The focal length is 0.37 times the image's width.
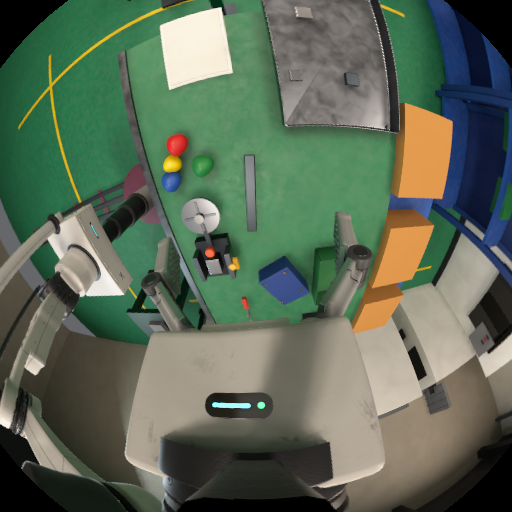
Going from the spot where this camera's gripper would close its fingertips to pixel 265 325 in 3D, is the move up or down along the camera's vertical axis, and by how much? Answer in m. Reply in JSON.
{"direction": "down", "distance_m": 0.043}

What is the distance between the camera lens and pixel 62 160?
1.03m

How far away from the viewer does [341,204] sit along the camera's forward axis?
645 millimetres

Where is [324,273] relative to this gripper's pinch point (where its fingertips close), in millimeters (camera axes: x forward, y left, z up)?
(696, -324, -99)

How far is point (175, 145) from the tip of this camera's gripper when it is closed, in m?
0.48

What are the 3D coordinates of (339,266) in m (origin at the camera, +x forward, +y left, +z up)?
(0.117, -0.055, -0.007)

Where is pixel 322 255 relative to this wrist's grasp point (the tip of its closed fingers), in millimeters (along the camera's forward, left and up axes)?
(562, -264, -16)

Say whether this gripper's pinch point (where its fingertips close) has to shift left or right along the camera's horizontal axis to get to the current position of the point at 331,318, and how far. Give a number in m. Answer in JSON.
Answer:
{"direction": "right", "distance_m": 0.029}

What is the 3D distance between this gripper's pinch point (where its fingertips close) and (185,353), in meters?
0.12

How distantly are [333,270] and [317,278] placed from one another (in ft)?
0.43

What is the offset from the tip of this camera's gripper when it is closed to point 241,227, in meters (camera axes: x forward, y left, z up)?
(0.548, 0.051, 0.088)

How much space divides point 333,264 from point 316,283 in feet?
0.40

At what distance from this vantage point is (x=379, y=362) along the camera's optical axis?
4.660ft

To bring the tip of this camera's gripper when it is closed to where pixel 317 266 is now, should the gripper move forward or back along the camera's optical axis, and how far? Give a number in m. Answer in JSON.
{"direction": "forward", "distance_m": 0.593}

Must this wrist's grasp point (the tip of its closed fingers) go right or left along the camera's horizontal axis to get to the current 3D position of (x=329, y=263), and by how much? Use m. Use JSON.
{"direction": "right", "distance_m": 0.333}

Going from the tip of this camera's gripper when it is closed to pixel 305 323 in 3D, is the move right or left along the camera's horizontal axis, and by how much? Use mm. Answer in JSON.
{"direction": "right", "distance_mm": 20}

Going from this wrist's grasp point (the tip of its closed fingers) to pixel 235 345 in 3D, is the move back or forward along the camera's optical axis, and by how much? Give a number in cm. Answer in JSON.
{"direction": "back", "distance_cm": 10.0}

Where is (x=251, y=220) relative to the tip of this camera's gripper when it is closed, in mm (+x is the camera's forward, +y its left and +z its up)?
(517, 13, 109)

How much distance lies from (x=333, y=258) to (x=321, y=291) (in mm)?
287

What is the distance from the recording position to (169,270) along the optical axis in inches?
4.77
